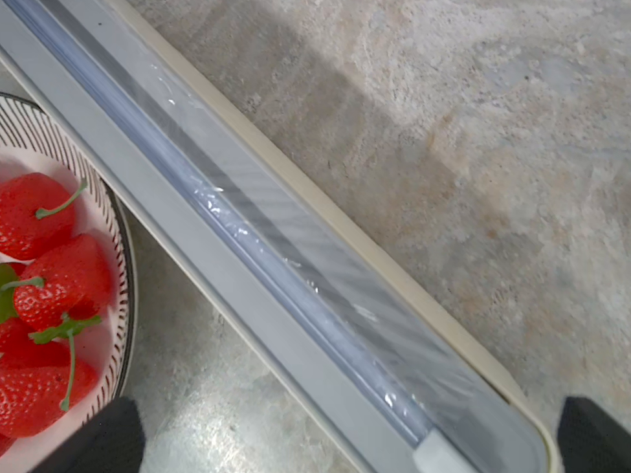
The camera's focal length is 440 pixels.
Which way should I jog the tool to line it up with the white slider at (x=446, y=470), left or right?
I'd say right.
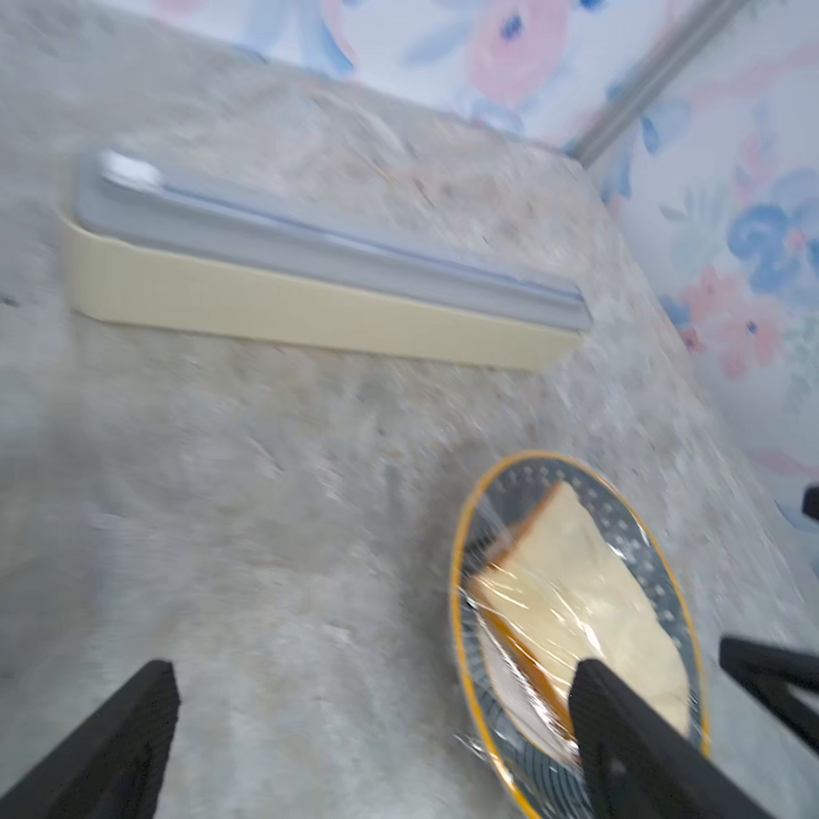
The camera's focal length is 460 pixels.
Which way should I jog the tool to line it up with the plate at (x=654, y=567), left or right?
I'd say right.
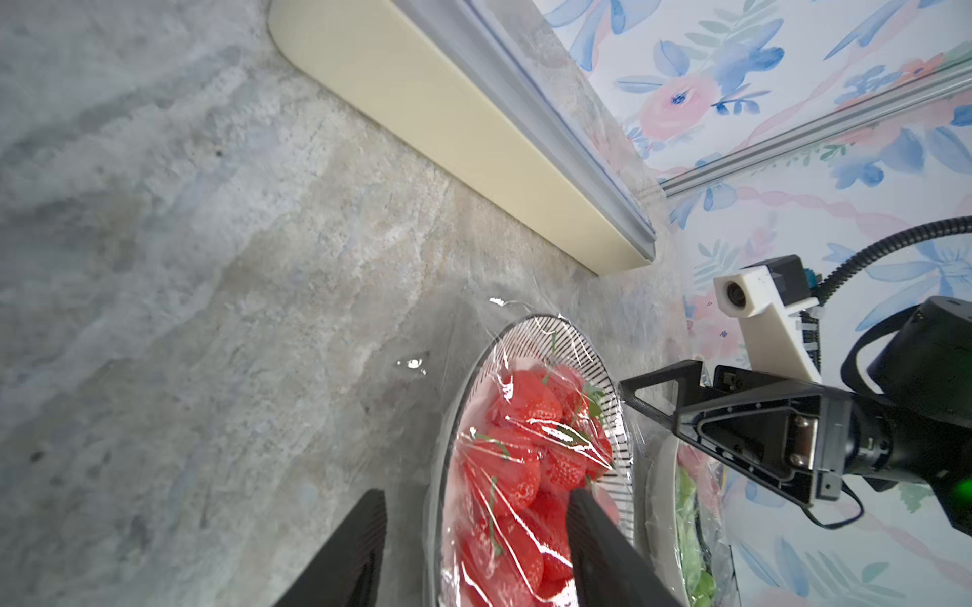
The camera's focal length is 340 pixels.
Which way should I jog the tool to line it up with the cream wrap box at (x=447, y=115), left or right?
I'd say left.
